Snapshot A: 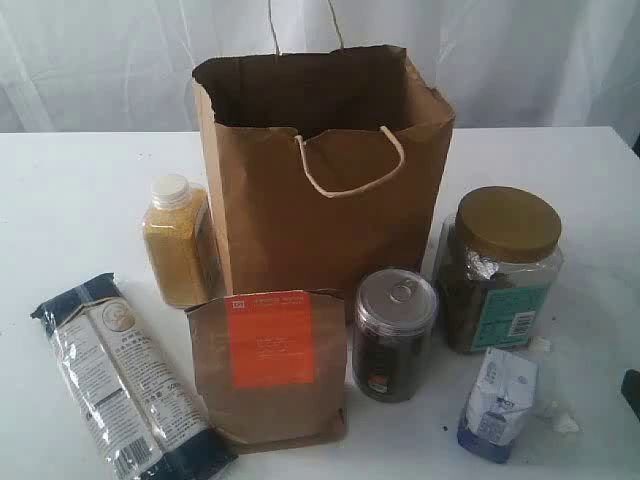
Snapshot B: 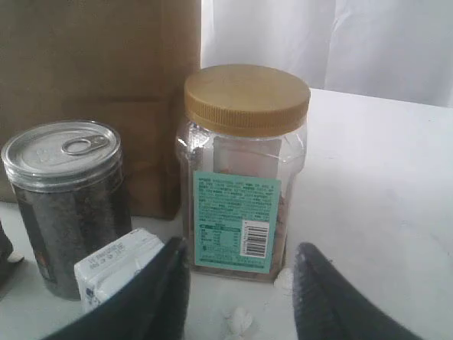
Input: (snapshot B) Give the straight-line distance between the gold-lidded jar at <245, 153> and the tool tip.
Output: I'd put it at 14.3 centimeters.
